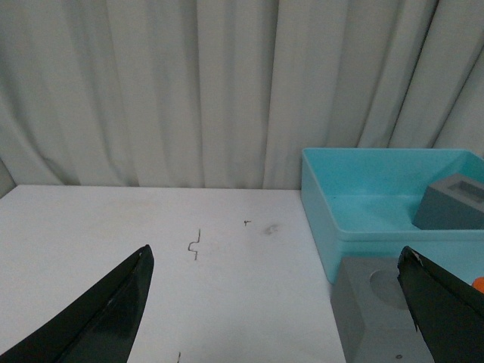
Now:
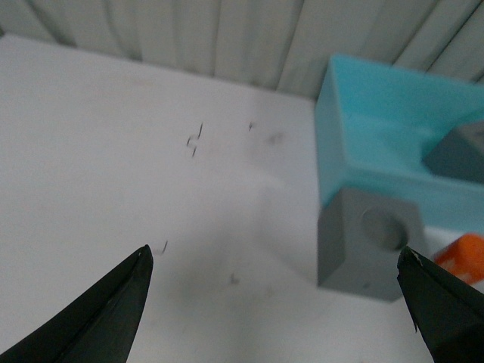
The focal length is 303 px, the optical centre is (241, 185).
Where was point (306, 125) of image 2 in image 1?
[296, 212]
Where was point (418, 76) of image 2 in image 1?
[381, 152]
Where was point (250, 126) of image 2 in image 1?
[245, 223]
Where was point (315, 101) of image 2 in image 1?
[300, 191]
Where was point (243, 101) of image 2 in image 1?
[234, 203]
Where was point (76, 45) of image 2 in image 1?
[80, 184]
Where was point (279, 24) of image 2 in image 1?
[252, 134]
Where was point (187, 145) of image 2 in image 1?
[189, 250]
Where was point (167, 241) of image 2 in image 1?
[180, 352]
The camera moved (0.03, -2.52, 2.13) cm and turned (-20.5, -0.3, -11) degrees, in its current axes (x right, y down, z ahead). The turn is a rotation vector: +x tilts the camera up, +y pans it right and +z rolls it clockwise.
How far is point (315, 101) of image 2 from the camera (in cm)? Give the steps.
In image 1: (300, 191)
Lens distortion: small
Corrected for the turn = (300, 191) rotated by (20.5, 0.3, 11) degrees = (313, 92)
Shift in y = 92 - 101 = -9 px, too small to triangulate
Depth by eye ≈ 56.6 cm
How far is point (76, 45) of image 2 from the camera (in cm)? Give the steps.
In image 1: (80, 184)
Lens distortion: small
Corrected for the turn = (80, 184) rotated by (20.5, 0.3, 11) degrees = (82, 37)
Shift in y = 37 - 45 = -8 px, too small to triangulate
Depth by eye ≈ 56.0 cm
